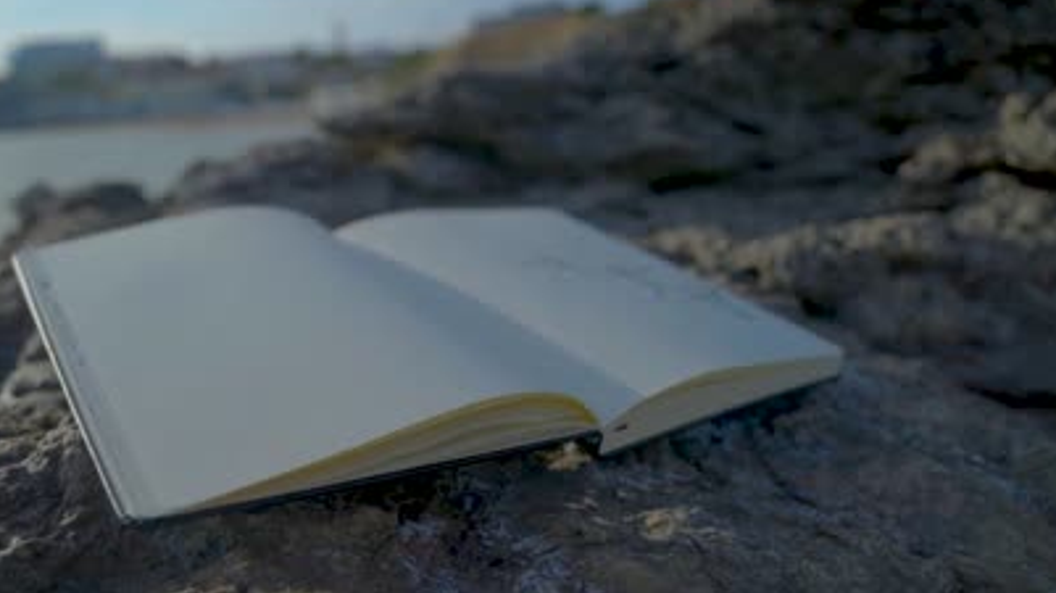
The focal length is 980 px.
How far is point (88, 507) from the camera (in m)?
0.304
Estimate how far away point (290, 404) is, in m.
0.296
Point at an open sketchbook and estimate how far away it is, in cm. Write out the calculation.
Location: (380, 349)
Endpoints: (56, 357), (822, 341)
Span in the image = √((822 - 56)² + (357 - 341)²) = 766 px
True span ≈ 26.5 cm
Distance = focal length · true span / span in the image = 980 · 26.5 / 766 = 33.9 cm
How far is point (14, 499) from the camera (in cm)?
31.0
